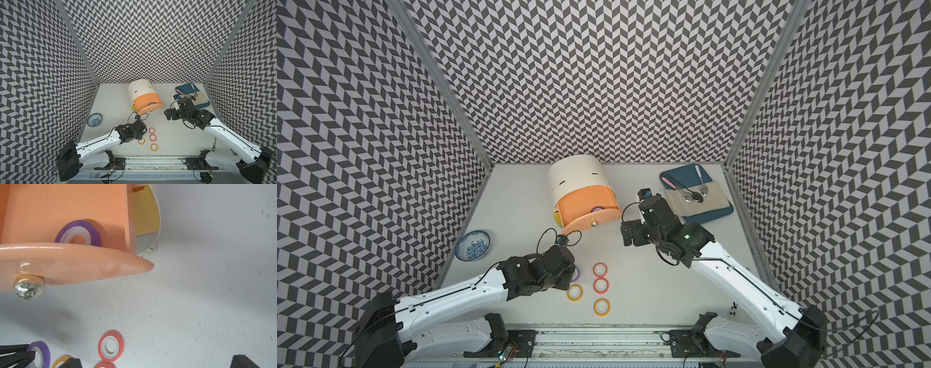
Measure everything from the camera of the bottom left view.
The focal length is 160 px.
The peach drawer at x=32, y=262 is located 10.2 centimeters from the end effector's fingertips.
